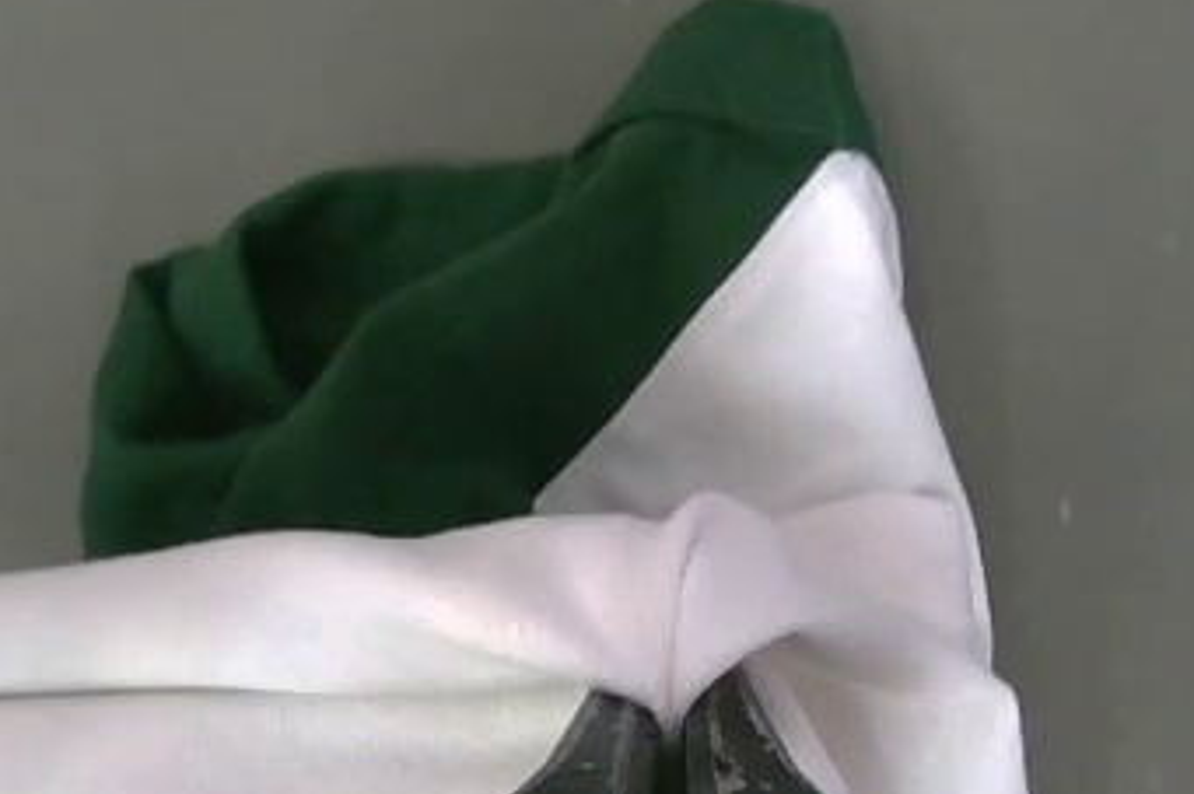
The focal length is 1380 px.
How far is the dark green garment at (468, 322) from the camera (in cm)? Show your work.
Actual size ≈ 15.0 cm
Edge pixels: (86, 494), (869, 143)
Size in pixels = sqrt((869 - 86)^2 + (494 - 143)^2) = 858 px
Depth = focal length * actual size / size in pixels = 1380 * 15.0 / 858 = 24.1 cm
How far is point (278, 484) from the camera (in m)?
0.229
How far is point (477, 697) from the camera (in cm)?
14.6
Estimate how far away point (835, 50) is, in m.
0.221
